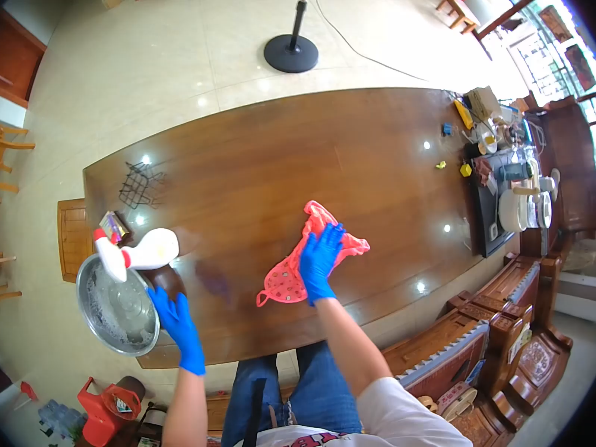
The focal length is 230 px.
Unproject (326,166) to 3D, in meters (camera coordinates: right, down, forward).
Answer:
(0.075, -0.144, 0.574)

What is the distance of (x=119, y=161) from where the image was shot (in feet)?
1.583

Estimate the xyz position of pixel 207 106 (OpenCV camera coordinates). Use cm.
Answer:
(-45.4, -59.5, 99.4)

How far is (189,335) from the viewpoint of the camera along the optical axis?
354 millimetres

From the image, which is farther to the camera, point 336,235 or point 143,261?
point 336,235

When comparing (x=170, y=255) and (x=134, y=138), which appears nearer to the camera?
(x=170, y=255)

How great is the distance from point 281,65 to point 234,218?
102.6 centimetres

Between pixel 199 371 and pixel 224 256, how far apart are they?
0.996 feet

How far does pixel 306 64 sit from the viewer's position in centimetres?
109.5

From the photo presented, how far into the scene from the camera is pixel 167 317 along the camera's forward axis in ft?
1.147

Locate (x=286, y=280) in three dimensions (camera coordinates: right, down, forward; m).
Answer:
(-0.026, 0.140, 0.555)

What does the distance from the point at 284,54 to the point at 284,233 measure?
43.19 inches

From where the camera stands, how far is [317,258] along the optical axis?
1.664 ft

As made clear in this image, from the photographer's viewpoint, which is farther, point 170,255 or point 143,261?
point 170,255

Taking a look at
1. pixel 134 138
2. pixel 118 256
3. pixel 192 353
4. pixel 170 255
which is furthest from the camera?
pixel 134 138

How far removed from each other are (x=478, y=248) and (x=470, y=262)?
6.6 cm

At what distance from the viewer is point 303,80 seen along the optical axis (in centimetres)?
110.2

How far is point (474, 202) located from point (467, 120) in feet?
1.034

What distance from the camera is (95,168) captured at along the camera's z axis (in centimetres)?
46.4

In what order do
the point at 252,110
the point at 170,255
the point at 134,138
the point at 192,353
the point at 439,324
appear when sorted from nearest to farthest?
the point at 192,353, the point at 170,255, the point at 252,110, the point at 134,138, the point at 439,324

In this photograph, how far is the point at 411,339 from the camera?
3.563ft

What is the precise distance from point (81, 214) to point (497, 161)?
5.722 ft

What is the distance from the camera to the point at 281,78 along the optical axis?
1082mm
